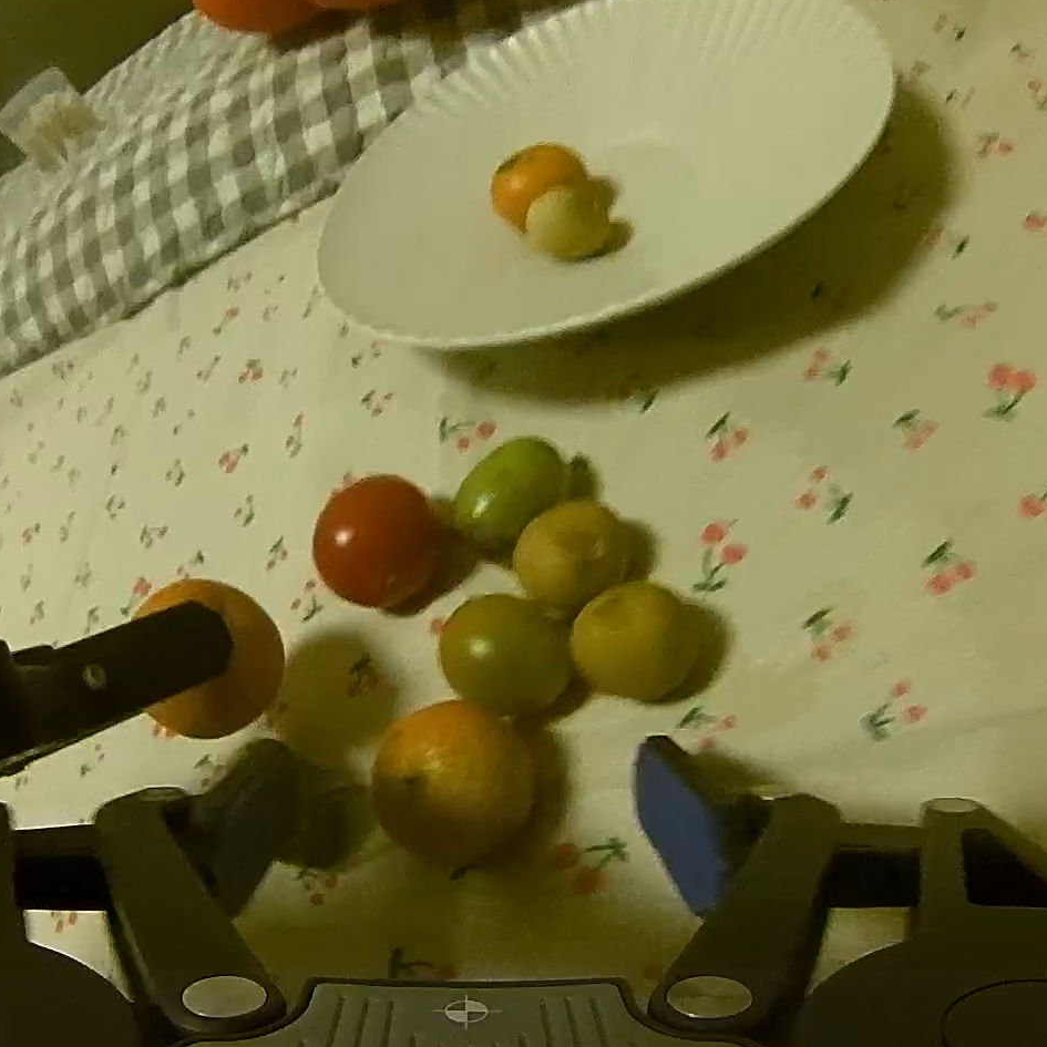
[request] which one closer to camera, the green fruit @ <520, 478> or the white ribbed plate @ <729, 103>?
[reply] green fruit
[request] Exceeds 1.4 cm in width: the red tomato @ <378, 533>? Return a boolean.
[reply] True
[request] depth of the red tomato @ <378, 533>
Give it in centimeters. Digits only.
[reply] 21.6
